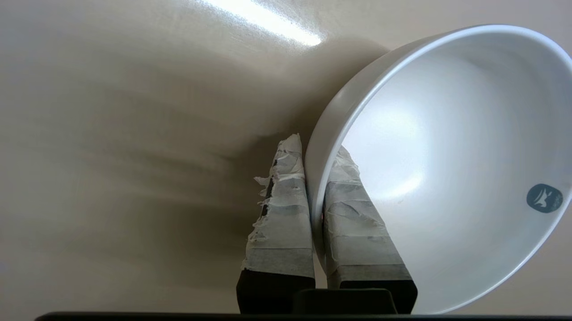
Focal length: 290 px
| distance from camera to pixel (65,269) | 16.2 cm |
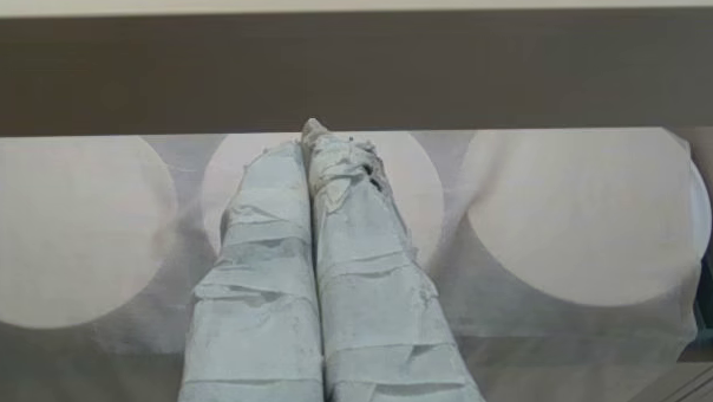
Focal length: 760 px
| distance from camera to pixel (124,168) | 76.6 cm |
